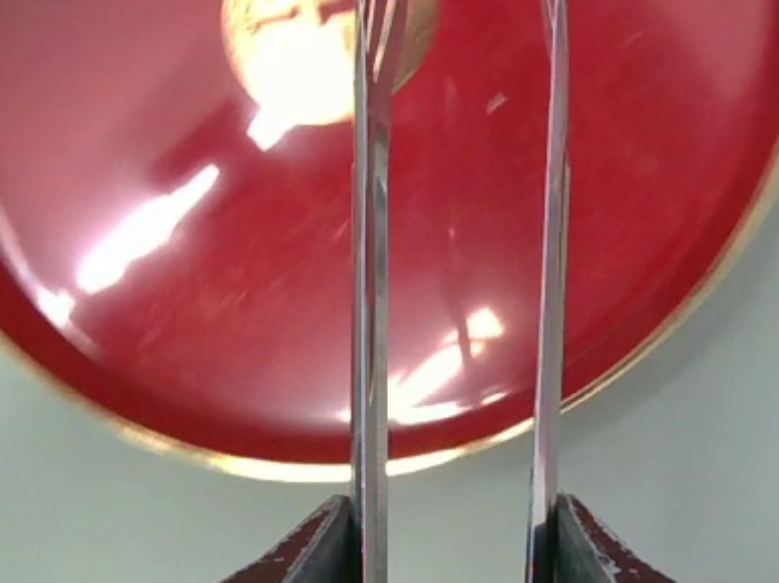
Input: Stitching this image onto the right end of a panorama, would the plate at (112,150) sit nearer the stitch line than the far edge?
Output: yes
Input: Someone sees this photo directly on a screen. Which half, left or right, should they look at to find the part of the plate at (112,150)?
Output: left
